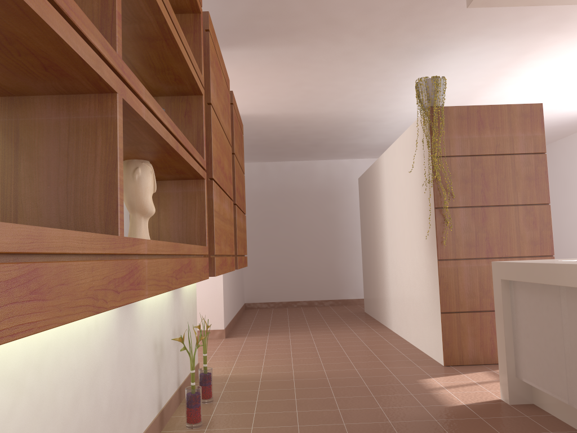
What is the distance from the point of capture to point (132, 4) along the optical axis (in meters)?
1.27

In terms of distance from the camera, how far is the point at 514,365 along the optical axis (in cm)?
282

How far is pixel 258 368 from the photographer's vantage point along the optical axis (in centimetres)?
394

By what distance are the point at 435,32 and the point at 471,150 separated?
0.93 m

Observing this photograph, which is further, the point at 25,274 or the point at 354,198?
the point at 354,198

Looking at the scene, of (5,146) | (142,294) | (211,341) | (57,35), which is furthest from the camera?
(211,341)

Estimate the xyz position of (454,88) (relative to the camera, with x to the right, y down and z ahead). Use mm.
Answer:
(1682, -1294, 5065)

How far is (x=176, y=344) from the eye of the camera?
3.05m

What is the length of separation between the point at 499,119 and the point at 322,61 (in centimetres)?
151

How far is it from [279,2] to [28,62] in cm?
271

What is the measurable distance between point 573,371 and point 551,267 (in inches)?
18.4

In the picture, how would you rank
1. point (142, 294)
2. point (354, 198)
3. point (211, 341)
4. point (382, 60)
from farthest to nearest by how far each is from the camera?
point (354, 198), point (211, 341), point (382, 60), point (142, 294)

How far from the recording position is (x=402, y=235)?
4956mm

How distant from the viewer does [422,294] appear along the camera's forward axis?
14.1 feet

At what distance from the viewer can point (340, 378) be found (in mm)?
3526

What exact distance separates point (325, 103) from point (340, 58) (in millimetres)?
1227

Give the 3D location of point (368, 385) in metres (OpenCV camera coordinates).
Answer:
(0.53, 1.12, 3.32)

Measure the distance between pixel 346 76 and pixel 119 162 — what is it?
13.0ft

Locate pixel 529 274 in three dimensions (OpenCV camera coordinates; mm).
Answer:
(1214, 293, 2512)

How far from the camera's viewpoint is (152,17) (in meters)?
1.35

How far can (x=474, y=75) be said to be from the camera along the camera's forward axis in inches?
185

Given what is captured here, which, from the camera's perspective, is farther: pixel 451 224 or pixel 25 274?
pixel 451 224
